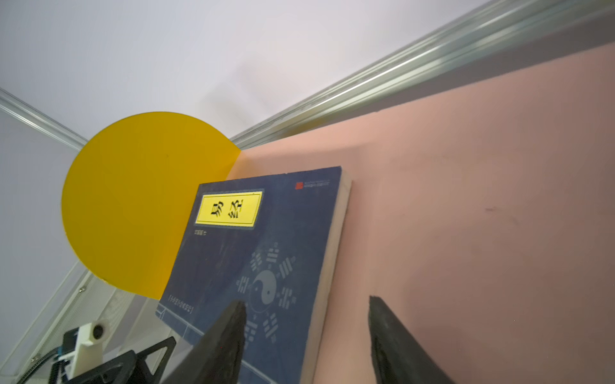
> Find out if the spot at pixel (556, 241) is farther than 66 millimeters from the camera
Yep.
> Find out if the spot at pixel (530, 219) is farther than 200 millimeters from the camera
Nope.
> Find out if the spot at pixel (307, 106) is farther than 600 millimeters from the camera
Nope.
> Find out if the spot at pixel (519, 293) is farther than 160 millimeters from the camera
Nope.
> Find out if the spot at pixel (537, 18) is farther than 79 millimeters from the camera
Yep.
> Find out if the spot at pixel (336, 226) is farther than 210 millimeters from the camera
Nope.
